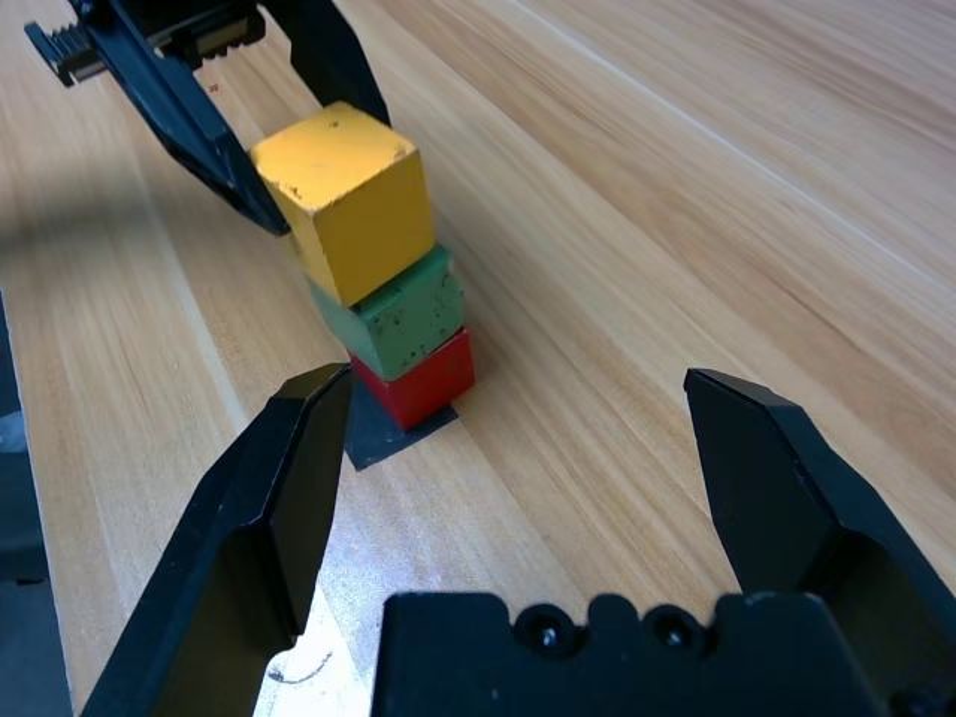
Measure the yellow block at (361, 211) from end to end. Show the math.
Real size ~ 5.6 cm
Endpoints: (312, 118), (395, 275)
Apparent size = sqrt((395 - 312)**2 + (275 - 118)**2) = 178 px
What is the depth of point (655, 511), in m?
0.226
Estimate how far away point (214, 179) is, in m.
0.177
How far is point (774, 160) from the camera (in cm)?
33.8
